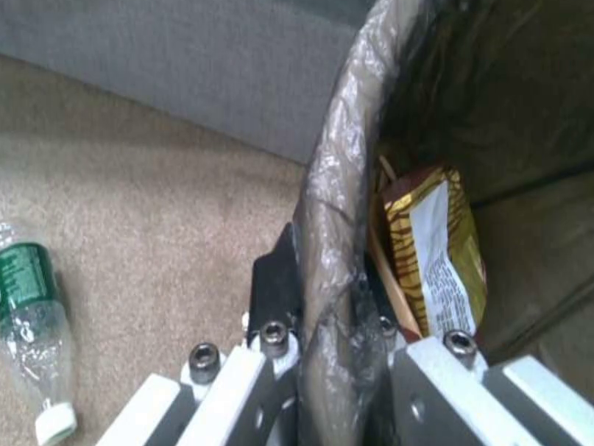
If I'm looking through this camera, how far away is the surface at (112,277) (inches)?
16.3 inches
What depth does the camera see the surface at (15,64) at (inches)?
19.2 inches
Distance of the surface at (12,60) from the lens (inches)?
19.3 inches
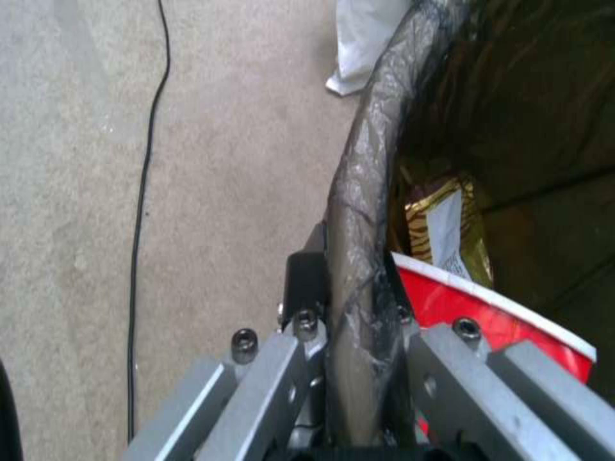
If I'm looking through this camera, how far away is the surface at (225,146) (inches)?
20.2 inches
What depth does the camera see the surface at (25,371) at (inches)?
13.7 inches
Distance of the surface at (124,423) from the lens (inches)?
13.3 inches
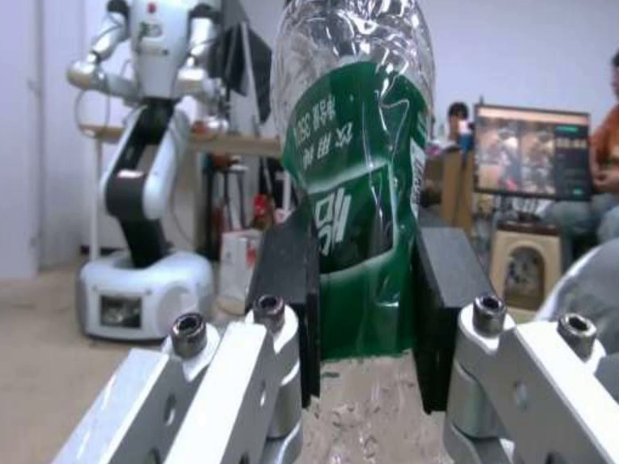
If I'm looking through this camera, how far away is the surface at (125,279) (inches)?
63.0 inches
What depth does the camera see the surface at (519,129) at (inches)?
74.8 inches
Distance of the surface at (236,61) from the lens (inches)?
115.6 inches
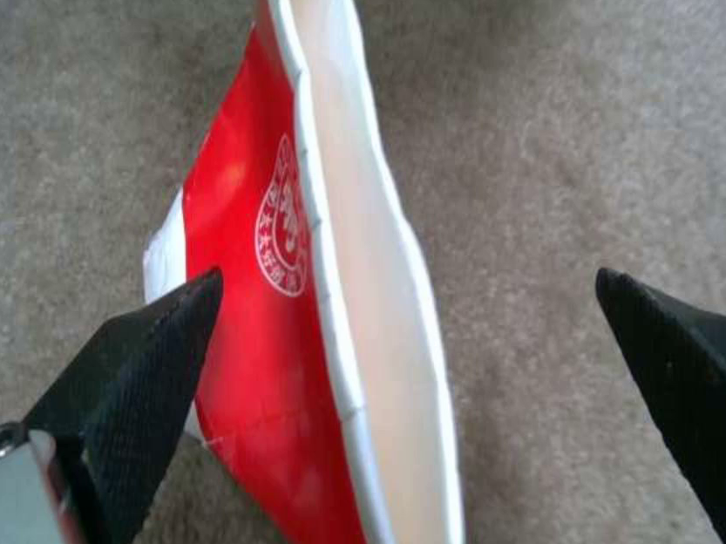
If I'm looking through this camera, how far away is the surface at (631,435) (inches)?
6.6 inches
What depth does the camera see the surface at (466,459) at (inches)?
6.3 inches
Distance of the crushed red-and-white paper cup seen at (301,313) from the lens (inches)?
5.1 inches
